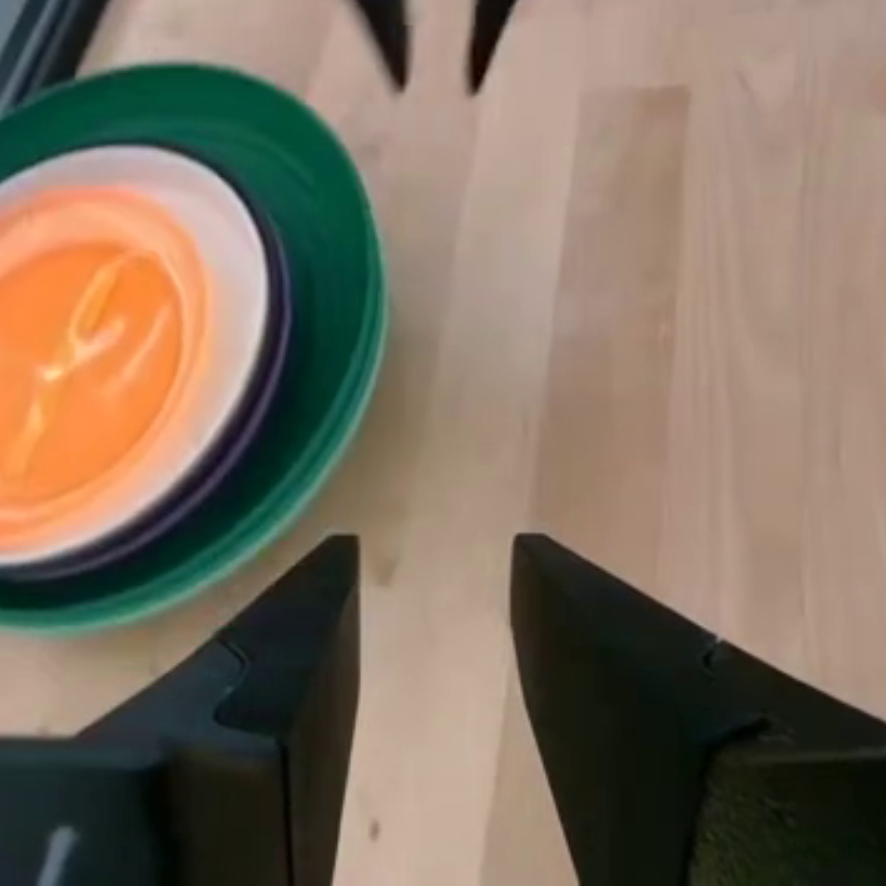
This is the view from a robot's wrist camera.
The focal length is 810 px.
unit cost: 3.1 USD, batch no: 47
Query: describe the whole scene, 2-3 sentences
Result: The view looks down at a pale wood surface with visible plank lines, mostly empty on the right. On the left is a nested stack of round dishware in green, dark purple, white and orange, partly cut off by the frame. Black gripper jaws come in from the bottom corners, and two dark pointed tips show at the top.
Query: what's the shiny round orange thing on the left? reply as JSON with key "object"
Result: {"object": "plate or shallow dish"}
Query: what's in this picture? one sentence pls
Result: A stack of colored plates or shallow dishes sits on a light wooden surface, with black gripper fingers reaching in from the bottom of the frame.
Query: Lateral shift needed to align the end effector with the orange plate at (x=33, y=361)?
Result: Left 14.8cm.
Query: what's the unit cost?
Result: 3.1 USD
